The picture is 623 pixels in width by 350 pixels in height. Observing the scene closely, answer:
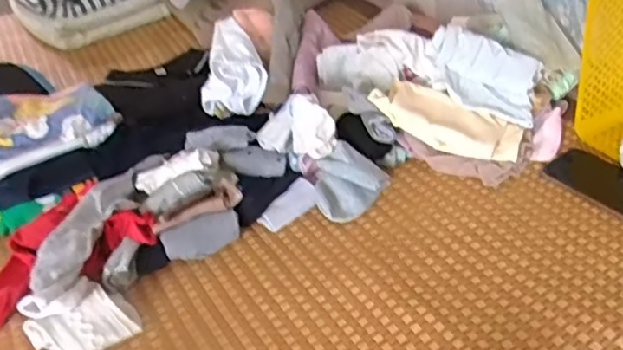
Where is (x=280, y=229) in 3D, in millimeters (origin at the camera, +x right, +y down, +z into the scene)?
(-37, 73, 769)

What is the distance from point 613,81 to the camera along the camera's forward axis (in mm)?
777

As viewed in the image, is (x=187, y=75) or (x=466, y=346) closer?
(x=466, y=346)

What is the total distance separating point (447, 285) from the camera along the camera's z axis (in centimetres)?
62.5

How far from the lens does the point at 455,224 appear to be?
27.49 inches

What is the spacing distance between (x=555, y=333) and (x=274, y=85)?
1.813 ft

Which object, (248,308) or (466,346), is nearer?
(466,346)

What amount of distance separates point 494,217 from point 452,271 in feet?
0.333

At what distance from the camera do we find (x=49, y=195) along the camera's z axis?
34.73 inches

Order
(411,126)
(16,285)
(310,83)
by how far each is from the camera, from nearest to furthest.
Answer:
(16,285), (411,126), (310,83)

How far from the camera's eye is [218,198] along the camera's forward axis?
2.442ft

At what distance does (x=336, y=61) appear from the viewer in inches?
35.79

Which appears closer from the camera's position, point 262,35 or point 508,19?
point 508,19

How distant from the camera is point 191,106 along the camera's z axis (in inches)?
38.70

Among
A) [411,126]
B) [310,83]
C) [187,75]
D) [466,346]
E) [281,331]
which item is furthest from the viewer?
[187,75]

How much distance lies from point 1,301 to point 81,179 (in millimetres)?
232

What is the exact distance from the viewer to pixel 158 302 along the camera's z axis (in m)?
0.698

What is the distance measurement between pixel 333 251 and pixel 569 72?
0.453 metres

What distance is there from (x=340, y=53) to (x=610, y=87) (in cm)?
40.2

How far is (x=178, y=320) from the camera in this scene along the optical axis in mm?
661

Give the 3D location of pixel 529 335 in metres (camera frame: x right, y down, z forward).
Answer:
(0.221, 0.163, 0.544)

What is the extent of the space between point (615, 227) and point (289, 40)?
0.547 m

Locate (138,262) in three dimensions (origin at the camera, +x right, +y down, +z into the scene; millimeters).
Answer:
(-207, 111, 746)
